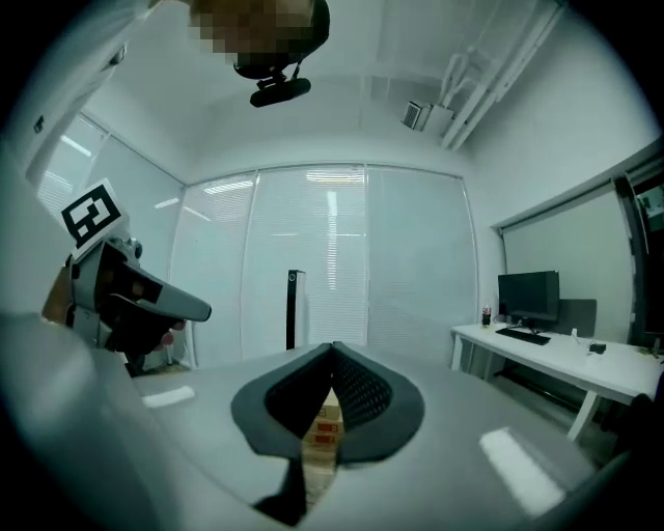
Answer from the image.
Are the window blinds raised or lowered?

Lowered

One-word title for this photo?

Gripper

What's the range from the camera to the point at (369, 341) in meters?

1.27 m.

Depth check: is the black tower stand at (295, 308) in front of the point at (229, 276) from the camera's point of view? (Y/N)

Y.

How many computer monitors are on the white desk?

One monitor

